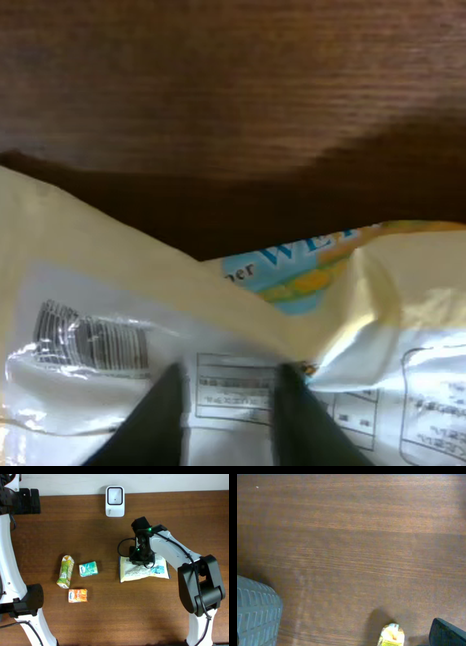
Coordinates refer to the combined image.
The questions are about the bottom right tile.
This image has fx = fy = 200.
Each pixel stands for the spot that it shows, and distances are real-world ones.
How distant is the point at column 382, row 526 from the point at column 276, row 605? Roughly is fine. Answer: Close to 30 cm.
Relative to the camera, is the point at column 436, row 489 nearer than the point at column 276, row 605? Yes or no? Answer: no
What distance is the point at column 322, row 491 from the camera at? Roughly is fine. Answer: I'd say 50 cm.
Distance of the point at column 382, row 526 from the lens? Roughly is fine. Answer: Around 48 cm.
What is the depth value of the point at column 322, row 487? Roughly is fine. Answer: It's roughly 51 cm from the lens.
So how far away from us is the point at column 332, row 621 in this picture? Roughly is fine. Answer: Around 44 cm.
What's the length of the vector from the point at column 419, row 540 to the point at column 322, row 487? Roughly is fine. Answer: Looks like 28 cm.
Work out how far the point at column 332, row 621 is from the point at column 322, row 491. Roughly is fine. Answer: The distance is about 33 cm.
